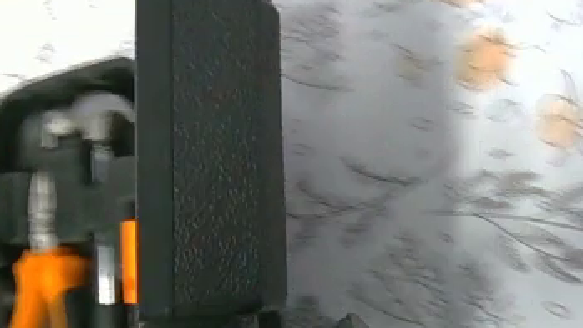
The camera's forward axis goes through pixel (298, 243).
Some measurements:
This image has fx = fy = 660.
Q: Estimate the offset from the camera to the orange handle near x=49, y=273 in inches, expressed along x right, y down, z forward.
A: -5.1, 0.6, 13.2
